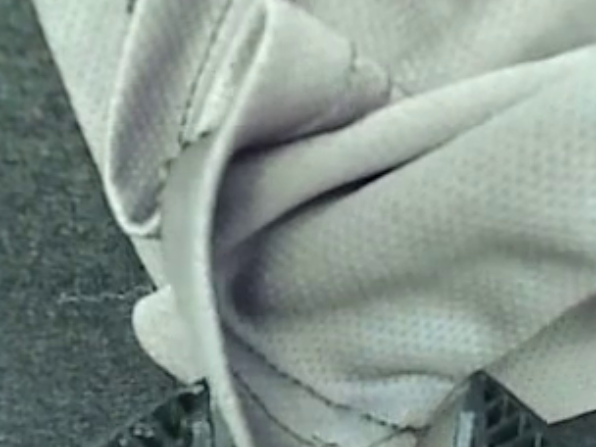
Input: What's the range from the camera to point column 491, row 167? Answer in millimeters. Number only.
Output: 125
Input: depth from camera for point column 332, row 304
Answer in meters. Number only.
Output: 0.140
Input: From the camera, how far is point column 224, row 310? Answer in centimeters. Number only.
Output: 13.9
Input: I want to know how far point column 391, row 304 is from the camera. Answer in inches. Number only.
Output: 5.5
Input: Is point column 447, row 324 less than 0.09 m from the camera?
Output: No
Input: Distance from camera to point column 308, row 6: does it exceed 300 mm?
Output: No
